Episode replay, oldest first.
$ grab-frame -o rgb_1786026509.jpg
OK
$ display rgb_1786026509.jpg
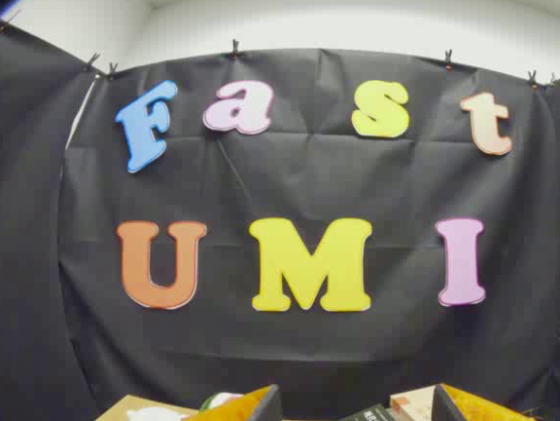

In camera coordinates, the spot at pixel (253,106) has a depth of 1.083 m.
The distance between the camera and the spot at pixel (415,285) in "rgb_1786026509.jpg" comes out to 0.837 m.
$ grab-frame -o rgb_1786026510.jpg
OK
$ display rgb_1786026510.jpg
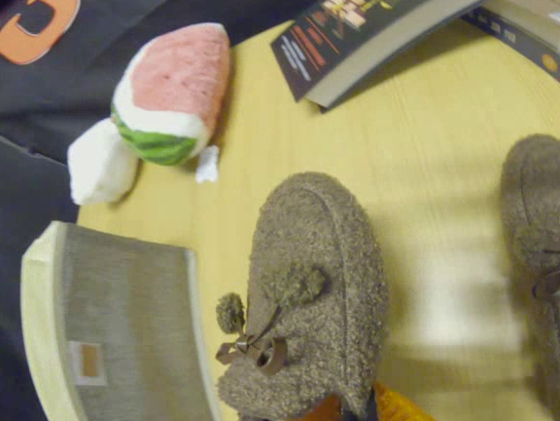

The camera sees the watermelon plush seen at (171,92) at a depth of 0.342 m.
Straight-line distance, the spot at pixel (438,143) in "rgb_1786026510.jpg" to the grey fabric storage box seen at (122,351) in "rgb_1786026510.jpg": 0.359 m.
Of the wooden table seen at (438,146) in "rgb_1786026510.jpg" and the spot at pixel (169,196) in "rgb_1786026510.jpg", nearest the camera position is the wooden table seen at (438,146) in "rgb_1786026510.jpg".
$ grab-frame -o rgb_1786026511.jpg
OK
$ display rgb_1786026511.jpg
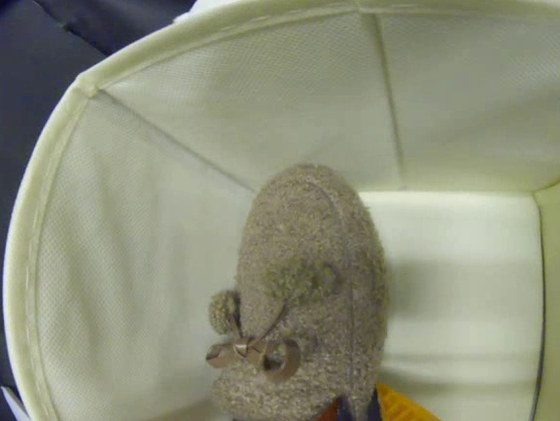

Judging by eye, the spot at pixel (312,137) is 0.135 m from the camera.
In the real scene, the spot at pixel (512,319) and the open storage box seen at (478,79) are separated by 0.150 m, point to point.
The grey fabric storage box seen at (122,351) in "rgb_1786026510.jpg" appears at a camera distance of 0.236 m.
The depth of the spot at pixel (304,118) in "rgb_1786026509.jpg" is 1.053 m.
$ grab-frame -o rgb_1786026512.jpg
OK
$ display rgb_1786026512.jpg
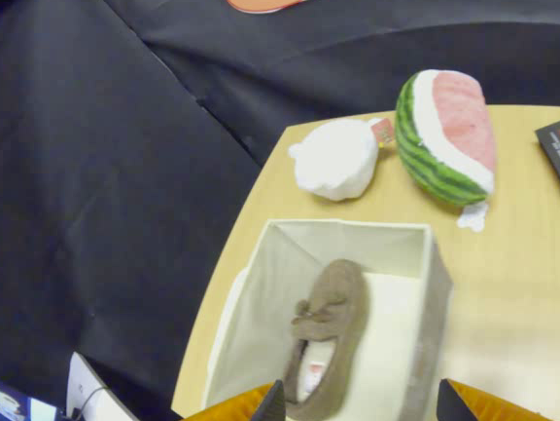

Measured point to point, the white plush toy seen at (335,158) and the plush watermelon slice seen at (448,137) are 0.181 m apart.
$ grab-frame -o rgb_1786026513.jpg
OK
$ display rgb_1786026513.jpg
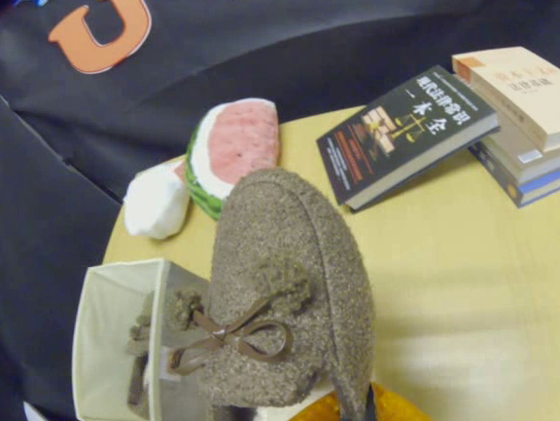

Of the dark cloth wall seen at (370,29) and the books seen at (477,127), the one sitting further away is the dark cloth wall.
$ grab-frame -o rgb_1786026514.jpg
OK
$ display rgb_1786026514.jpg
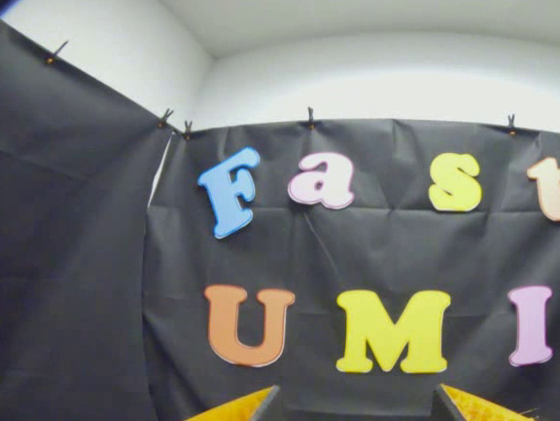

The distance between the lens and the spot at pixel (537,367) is 0.615 m.
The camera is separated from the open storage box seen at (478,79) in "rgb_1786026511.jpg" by 0.077 m.
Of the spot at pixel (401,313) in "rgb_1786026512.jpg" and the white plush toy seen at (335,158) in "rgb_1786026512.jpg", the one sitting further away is the white plush toy seen at (335,158) in "rgb_1786026512.jpg".
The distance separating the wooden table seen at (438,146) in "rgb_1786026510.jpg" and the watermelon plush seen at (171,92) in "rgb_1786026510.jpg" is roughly 0.308 m.
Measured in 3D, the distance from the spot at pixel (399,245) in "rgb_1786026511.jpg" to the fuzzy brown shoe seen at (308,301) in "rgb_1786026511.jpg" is 0.082 m.
